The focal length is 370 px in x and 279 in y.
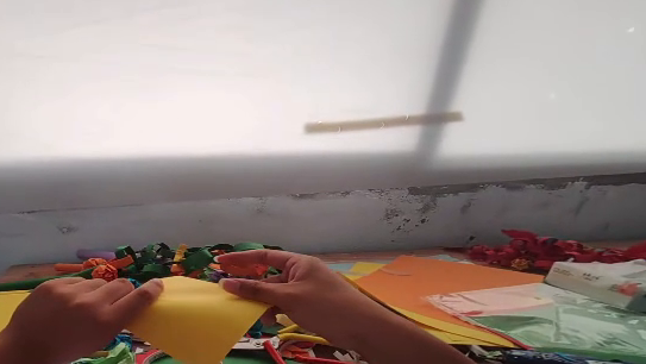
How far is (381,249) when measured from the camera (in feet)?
3.044

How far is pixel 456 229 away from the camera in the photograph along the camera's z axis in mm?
970

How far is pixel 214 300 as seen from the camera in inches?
10.86

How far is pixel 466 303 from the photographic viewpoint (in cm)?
53.8

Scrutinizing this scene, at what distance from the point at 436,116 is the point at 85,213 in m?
0.716

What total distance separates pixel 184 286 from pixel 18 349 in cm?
14.5

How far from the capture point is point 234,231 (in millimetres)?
796

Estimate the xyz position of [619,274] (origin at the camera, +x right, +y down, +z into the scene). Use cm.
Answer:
(36.4, 17.0, 62.0)

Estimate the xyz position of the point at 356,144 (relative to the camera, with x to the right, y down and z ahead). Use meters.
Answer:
(0.054, -0.090, 0.848)

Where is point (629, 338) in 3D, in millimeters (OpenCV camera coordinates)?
(289, 210, 451)

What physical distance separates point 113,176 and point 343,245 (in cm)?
54.0

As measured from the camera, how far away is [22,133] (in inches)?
23.71

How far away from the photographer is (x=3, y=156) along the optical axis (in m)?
0.586

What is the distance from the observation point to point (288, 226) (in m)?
0.842

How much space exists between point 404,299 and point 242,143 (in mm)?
466

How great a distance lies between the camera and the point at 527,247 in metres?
0.792
